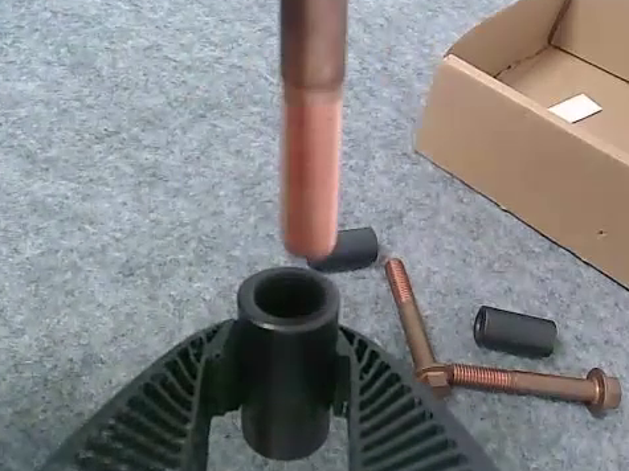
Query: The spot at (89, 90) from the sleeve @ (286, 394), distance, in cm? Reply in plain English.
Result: Going straight from the spot at (89, 90) to the sleeve @ (286, 394) covers 30.4cm.
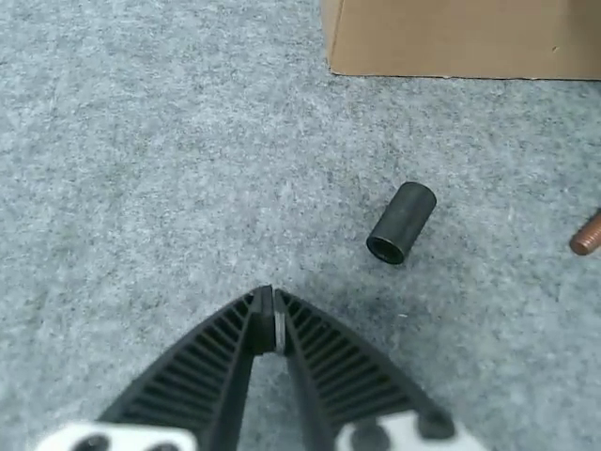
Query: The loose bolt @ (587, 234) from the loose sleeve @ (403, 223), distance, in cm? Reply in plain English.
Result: Going straight from the loose bolt @ (587, 234) to the loose sleeve @ (403, 223) covers 8.8cm.
